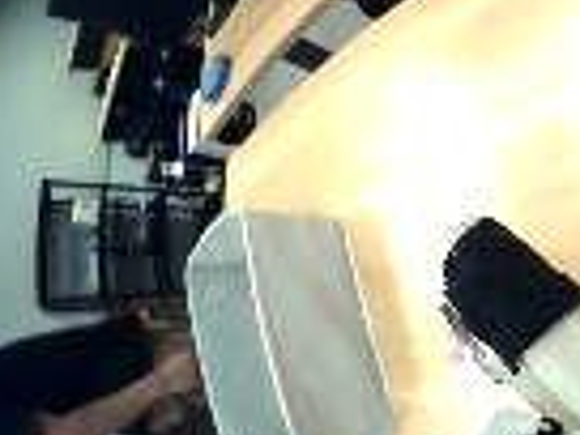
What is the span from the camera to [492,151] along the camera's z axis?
0.290 metres

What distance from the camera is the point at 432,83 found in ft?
1.192

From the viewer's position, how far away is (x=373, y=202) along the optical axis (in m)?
0.429

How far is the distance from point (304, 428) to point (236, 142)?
2.231 meters

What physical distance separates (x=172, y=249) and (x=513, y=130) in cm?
291.0

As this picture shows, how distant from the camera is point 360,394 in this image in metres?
0.352

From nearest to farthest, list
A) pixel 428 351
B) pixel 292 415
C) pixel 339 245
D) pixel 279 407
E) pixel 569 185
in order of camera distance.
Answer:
pixel 569 185 → pixel 292 415 → pixel 428 351 → pixel 339 245 → pixel 279 407

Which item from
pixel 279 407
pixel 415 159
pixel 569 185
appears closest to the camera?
pixel 569 185

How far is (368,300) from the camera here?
0.420 meters

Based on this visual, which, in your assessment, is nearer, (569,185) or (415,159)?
(569,185)

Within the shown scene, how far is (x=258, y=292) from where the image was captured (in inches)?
13.68

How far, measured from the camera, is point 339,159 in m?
0.496

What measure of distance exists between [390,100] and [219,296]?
0.408 metres

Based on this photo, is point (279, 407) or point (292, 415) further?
point (279, 407)

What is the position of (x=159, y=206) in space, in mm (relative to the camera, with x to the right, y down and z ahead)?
(-1090, -97, 2762)

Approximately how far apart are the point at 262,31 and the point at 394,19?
0.308m

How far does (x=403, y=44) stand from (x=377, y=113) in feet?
0.351

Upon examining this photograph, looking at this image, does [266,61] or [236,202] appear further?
[236,202]

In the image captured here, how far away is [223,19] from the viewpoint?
862 mm

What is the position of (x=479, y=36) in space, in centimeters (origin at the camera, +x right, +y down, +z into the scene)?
(20.5, -22.8, 31.2)

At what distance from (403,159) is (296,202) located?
0.766 ft

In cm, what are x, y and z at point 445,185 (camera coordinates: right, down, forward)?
(17.3, -4.0, 33.6)

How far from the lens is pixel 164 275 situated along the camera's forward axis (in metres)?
2.624
